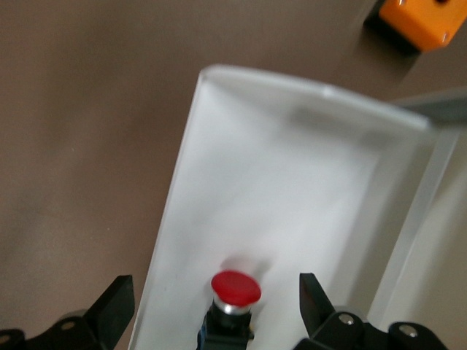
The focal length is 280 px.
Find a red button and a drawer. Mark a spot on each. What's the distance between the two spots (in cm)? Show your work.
Red button: at (235, 288), depth ≈ 22.1 cm
Drawer: at (183, 189), depth ≈ 21.7 cm
Offset in the image plane ≈ 8.7 cm
Depth offset = 22.1 − 21.7 = 0.4 cm
Straight-line distance = √(offset in the image plane² + depth offset²) = √(8.7² + 0.4²) = 8.7 cm
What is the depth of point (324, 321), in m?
0.111
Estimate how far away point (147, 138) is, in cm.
35.3
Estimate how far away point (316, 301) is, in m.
0.119
